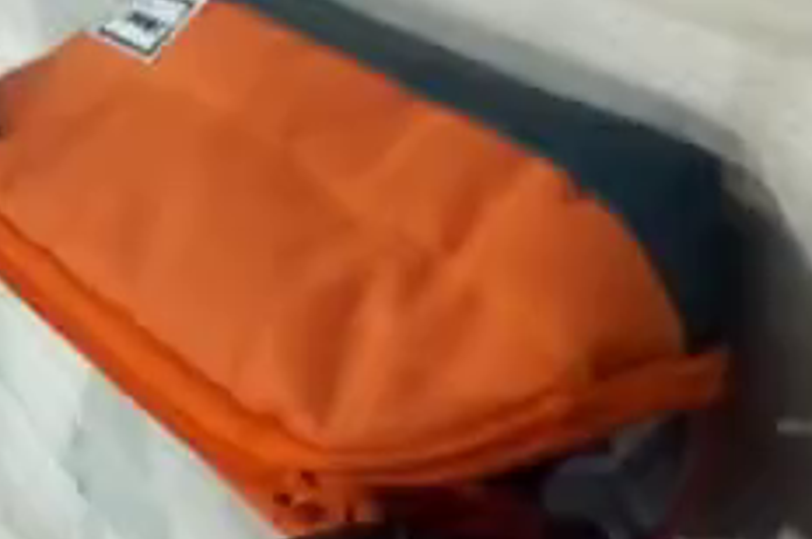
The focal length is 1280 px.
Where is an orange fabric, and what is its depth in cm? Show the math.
Location: (341, 281)
Opposite edges: (179, 436), (457, 112)
Size in pixels = sqrt((457 - 179)**2 + (436 - 112)**2) = 427 px
Real size ~ 7.8 cm
Distance from the camera = focal length * real size / size in pixels = 1280 * 7.8 / 427 = 23.4 cm
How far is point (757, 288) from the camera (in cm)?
23.2
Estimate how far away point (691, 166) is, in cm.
22.2
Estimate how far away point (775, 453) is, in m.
0.235
